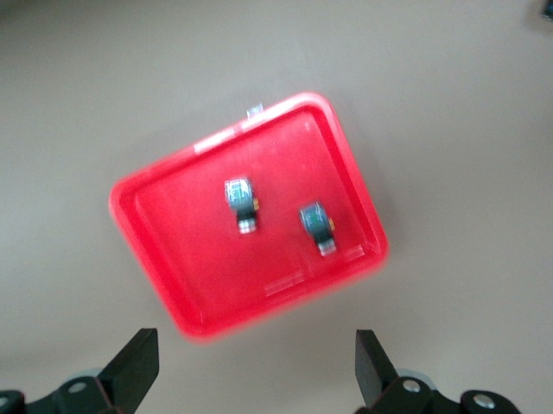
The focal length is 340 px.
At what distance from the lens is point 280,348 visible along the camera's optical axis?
0.535 meters

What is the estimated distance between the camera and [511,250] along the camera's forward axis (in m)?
0.500

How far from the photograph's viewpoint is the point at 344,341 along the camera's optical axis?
0.532 m

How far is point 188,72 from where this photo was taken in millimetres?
451

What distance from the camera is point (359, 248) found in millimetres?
499

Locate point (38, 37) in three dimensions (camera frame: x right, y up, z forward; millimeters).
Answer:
(-321, 231, 443)

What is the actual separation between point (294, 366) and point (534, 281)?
1.302ft

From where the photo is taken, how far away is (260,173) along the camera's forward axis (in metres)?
0.478

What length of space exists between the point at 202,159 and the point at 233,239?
0.125 m

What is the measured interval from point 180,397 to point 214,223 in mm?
307

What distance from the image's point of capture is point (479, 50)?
44.4cm

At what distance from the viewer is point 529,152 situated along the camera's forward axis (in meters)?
0.470

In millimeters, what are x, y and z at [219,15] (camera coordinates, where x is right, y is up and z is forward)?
(-78, 257, 437)

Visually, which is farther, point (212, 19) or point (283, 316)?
point (283, 316)

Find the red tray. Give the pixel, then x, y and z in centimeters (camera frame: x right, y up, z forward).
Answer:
(173, 259), at (-16.0, -7.3, 50.4)

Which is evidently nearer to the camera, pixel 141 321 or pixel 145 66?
pixel 145 66

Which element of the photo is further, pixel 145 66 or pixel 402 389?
pixel 145 66

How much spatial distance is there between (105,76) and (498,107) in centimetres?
54.0
